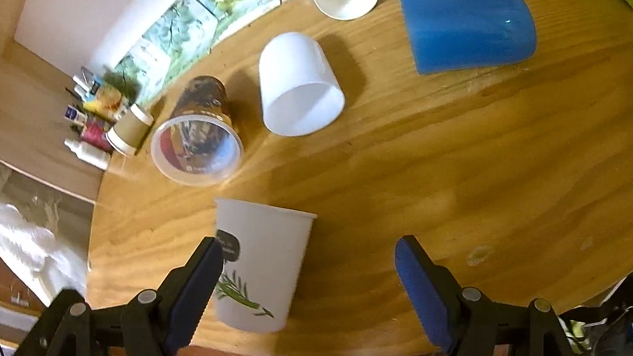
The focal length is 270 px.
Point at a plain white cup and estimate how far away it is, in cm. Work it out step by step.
Pixel: (302, 94)
Endpoints: (262, 100), (330, 67)
Span in pixels = sqrt((330 - 262)^2 + (100 - 67)^2) = 76 px
Physical span: about 6.2 cm
Distance from the camera = focal length * physical span / span in pixels = 270 * 6.2 / 76 = 22.0 cm
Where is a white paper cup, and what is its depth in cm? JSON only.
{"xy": [263, 241], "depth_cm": 15.9}
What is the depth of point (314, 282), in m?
0.190
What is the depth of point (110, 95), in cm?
51.8
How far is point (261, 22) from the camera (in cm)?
37.9
